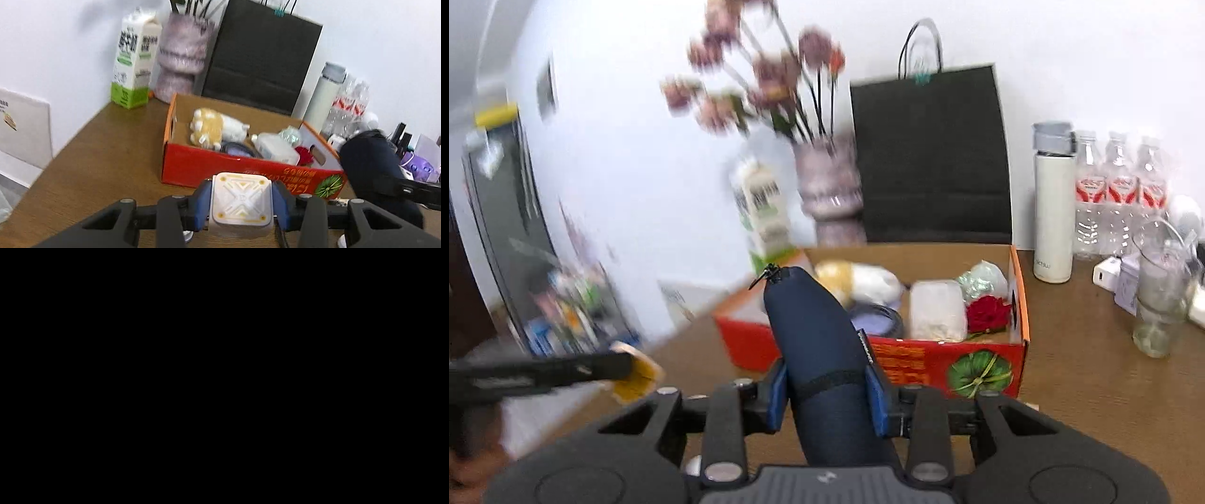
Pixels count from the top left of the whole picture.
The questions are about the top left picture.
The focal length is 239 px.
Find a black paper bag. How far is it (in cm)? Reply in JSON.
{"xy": [264, 57], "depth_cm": 60.4}
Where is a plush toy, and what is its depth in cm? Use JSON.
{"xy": [213, 125], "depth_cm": 44.5}
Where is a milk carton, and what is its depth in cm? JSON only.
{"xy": [133, 63], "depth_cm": 46.9}
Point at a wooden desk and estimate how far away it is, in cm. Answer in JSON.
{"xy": [95, 162], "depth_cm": 31.7}
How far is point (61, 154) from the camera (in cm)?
29.8
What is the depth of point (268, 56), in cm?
60.4
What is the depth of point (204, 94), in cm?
62.2
